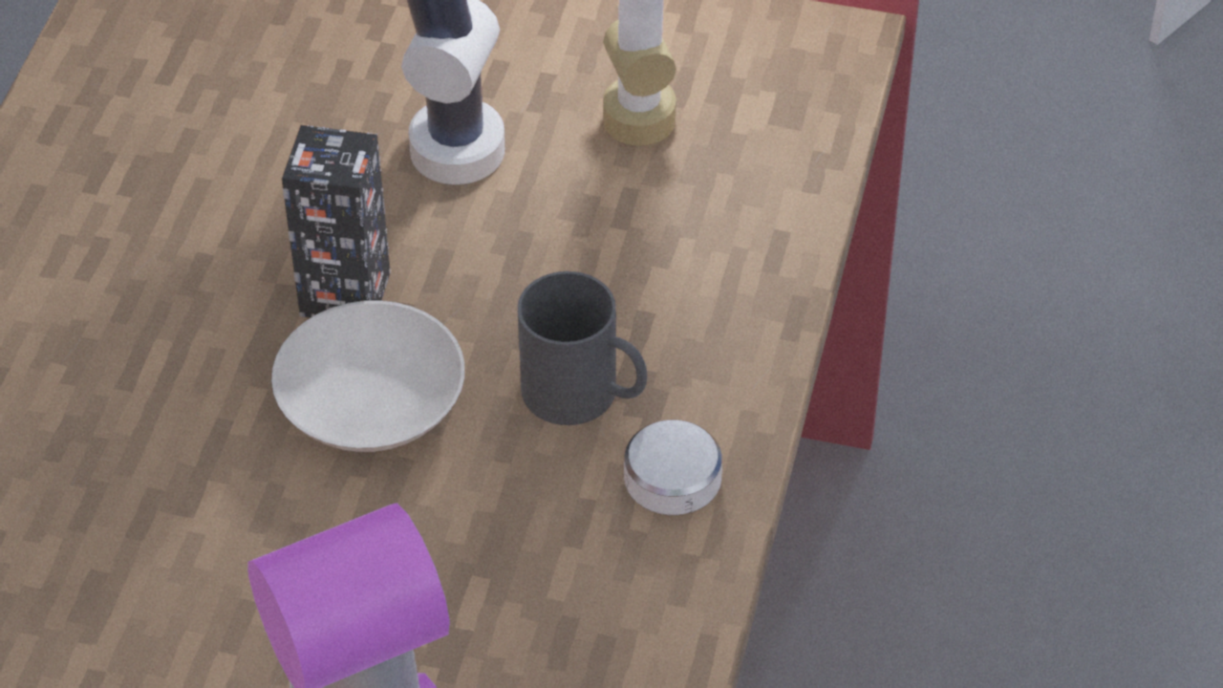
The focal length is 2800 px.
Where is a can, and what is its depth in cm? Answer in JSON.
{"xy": [673, 467], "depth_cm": 241.4}
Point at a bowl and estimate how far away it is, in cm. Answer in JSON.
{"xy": [368, 376], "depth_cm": 252.4}
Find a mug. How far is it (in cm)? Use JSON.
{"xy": [578, 365], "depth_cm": 243.0}
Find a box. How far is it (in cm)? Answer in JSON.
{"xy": [335, 219], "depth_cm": 246.6}
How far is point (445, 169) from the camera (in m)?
2.67
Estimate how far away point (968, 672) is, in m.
3.16
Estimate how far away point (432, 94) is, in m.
2.61
